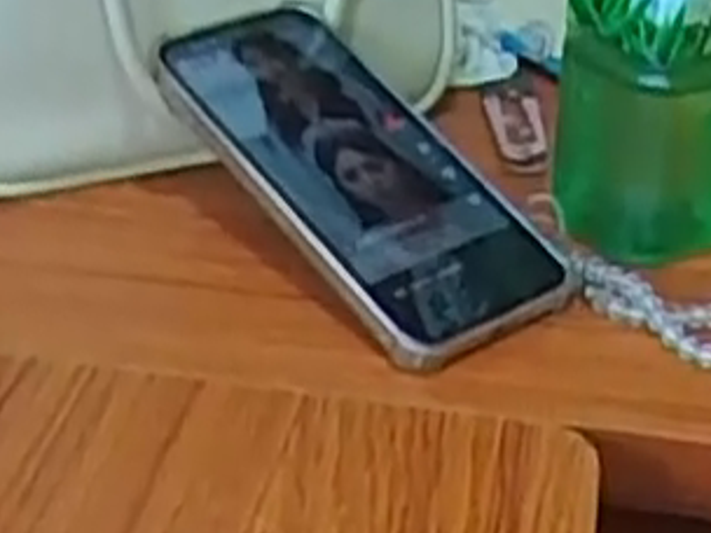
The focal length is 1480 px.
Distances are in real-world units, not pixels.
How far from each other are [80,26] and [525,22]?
0.243m

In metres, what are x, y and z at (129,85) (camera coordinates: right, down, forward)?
(-0.085, -0.068, 0.552)

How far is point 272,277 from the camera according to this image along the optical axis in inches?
21.46

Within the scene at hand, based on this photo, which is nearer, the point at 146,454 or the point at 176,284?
the point at 146,454

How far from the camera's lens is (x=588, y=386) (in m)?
0.484

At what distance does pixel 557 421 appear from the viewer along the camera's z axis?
46.9 cm

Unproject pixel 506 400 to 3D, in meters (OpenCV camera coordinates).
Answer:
(0.048, 0.043, 0.480)

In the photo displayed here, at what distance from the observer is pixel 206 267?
546mm

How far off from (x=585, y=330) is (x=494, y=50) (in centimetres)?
22.0

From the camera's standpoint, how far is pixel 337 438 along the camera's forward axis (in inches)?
18.01

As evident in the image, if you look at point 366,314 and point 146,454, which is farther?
point 366,314

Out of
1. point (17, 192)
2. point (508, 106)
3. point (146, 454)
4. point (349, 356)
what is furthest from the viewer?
point (508, 106)

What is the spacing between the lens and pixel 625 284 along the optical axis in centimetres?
51.9

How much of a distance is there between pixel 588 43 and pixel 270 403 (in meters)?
0.173

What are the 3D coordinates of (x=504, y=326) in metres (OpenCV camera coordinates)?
(0.050, 0.020, 0.503)

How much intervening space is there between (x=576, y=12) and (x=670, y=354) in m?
0.122

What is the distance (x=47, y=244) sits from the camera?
55.4 cm

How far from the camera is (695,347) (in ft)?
1.642

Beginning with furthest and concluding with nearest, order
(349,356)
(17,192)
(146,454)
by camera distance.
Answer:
(17,192)
(349,356)
(146,454)

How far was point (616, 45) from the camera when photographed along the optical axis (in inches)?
20.40

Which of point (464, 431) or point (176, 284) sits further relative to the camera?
point (176, 284)

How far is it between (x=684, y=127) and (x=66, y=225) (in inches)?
9.16

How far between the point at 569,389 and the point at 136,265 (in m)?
0.165
